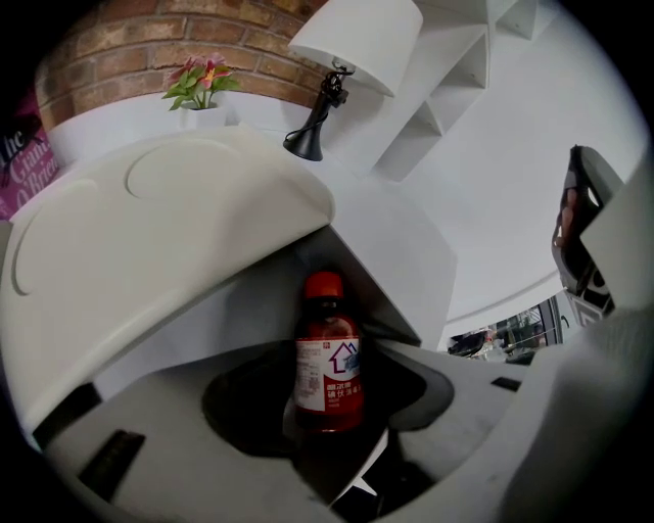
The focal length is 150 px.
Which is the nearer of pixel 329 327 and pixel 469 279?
pixel 329 327

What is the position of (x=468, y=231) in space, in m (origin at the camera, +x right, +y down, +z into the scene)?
(0.520, -0.108, 0.448)

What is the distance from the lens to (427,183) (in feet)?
1.551

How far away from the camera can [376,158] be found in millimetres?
319

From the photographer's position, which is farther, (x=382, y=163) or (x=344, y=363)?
(x=382, y=163)

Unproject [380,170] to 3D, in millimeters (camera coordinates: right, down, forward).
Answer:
(212, -363, 548)

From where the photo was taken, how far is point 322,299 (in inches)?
3.86

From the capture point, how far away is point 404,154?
1.547 feet

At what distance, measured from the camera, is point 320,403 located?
72mm

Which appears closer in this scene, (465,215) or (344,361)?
(344,361)

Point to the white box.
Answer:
(392, 267)

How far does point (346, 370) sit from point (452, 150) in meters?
0.663

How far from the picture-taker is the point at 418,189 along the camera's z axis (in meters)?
0.503

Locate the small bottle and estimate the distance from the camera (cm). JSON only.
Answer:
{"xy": [328, 357], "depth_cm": 8.1}

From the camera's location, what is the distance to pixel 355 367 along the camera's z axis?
0.271ft

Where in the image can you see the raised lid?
(174,224)

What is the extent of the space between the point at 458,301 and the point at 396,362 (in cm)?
77.4

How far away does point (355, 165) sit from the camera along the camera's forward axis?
1.184ft

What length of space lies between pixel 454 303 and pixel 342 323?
77.7 centimetres

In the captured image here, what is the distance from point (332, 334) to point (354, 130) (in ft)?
1.452
